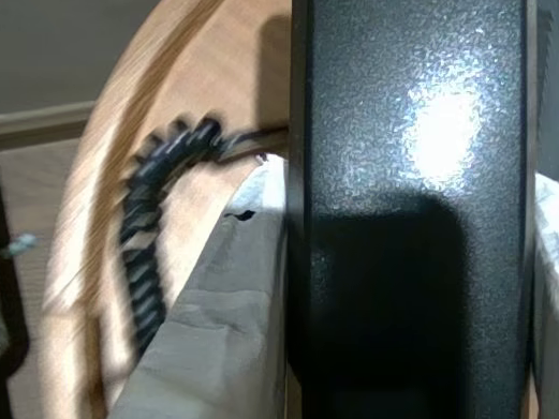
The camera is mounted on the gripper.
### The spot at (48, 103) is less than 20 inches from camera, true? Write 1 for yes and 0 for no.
0

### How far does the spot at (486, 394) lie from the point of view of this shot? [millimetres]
102 millimetres

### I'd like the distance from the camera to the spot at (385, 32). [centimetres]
11 centimetres

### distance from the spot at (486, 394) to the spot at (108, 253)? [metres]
0.19 metres

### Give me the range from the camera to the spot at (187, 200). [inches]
11 inches

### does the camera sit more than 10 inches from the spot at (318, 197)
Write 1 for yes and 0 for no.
0

